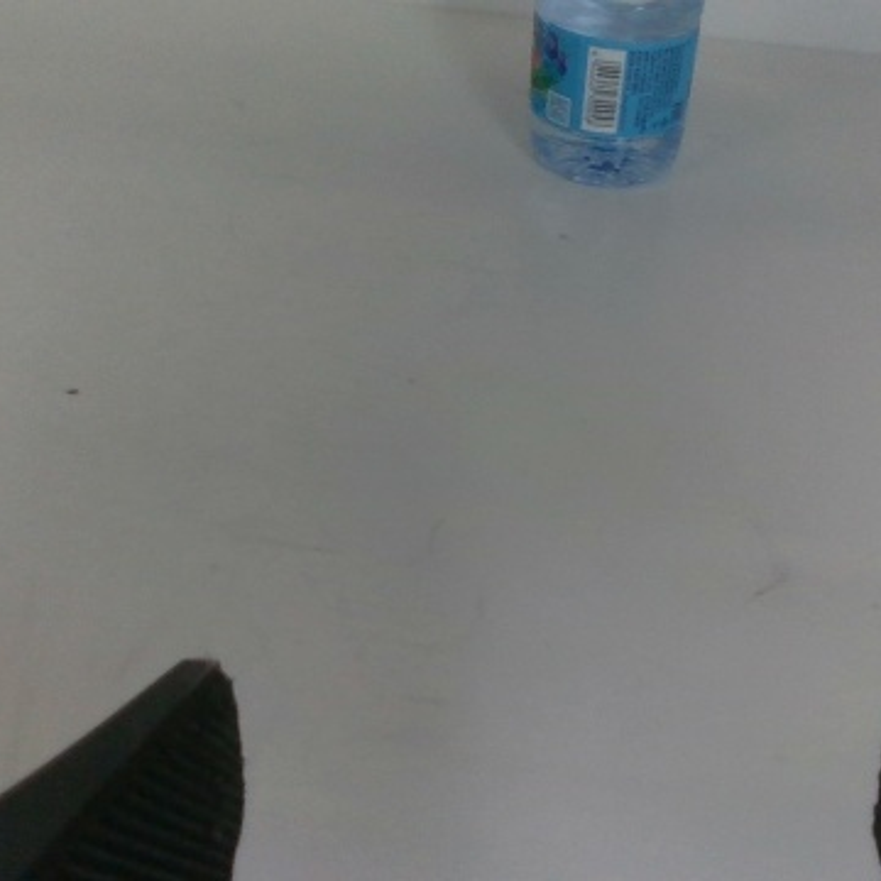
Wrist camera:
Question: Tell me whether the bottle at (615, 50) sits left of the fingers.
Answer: no

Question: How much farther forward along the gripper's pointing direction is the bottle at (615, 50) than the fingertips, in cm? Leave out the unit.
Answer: 36.1

